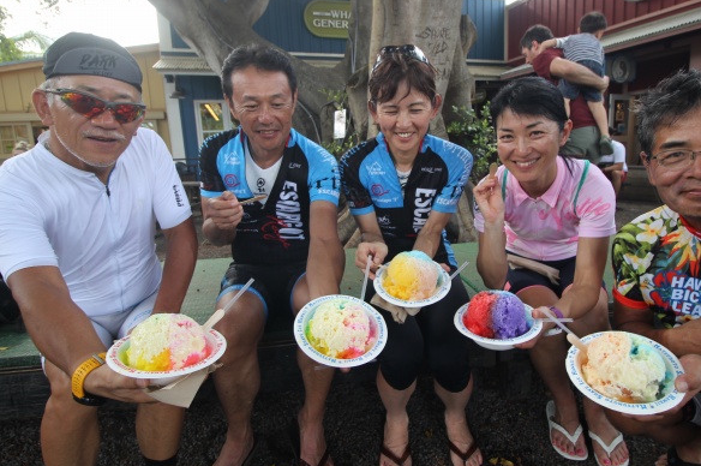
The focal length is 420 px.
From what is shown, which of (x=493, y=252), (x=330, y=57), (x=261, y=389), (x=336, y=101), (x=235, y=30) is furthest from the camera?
(x=330, y=57)

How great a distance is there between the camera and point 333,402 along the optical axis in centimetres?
279

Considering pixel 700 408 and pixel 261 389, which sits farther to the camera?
pixel 261 389

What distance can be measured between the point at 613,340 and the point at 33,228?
2361 mm

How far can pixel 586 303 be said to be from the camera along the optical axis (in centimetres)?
198

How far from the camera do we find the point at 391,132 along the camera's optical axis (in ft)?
8.27

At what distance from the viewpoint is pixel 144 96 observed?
45.9 ft

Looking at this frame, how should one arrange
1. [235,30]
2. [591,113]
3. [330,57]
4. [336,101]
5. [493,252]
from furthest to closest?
[330,57], [235,30], [336,101], [591,113], [493,252]

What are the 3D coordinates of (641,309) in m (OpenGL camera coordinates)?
(1.32, -0.35, -1.83)

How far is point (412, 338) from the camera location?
2.11 metres

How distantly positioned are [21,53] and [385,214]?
98.1 feet

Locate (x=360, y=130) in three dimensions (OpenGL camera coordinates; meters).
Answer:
(0.14, 1.28, -5.26)

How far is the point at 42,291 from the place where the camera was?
1.71 m

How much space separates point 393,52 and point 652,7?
1037 centimetres

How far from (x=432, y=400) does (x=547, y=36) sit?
417 cm

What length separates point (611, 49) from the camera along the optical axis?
936cm

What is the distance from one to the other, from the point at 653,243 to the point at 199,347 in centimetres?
195

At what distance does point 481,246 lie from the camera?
2299 millimetres

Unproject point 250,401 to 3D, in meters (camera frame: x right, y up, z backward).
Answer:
(-0.51, -0.88, -2.25)

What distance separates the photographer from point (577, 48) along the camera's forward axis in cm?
412

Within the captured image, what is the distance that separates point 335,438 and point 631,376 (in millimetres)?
1689

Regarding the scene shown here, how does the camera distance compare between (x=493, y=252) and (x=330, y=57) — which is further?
(x=330, y=57)
